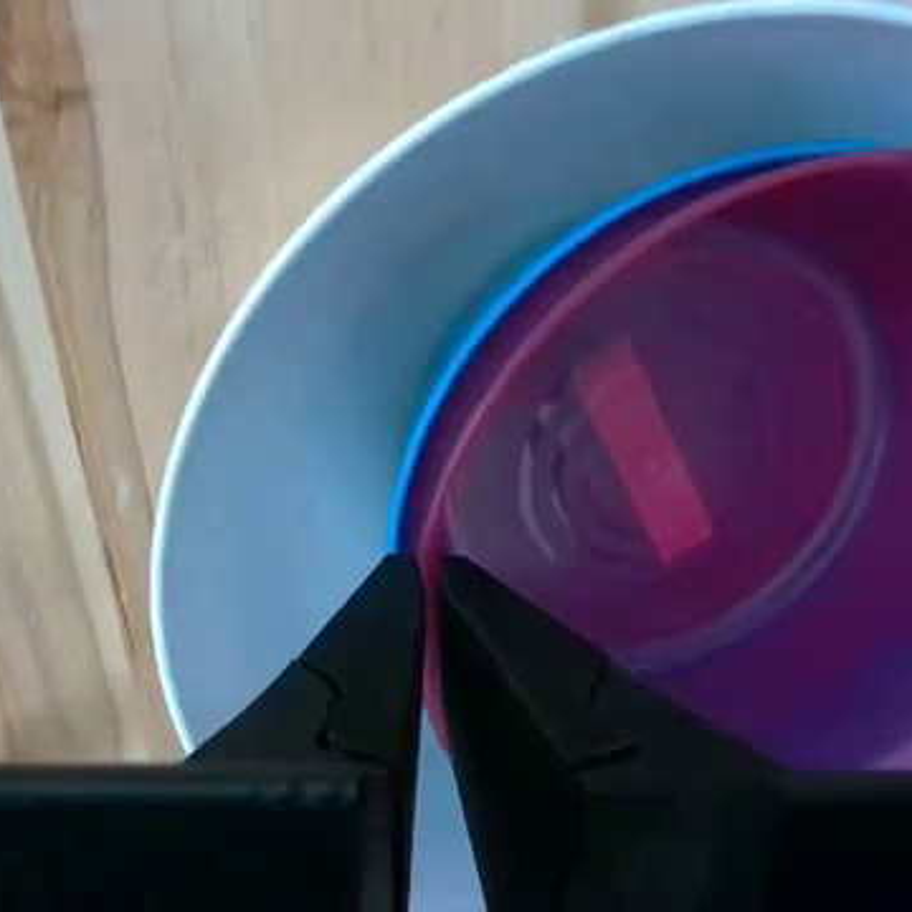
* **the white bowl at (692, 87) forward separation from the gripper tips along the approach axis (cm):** 2.0
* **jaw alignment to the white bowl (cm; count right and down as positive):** (3.4, -6.5)
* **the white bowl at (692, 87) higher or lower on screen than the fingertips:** higher
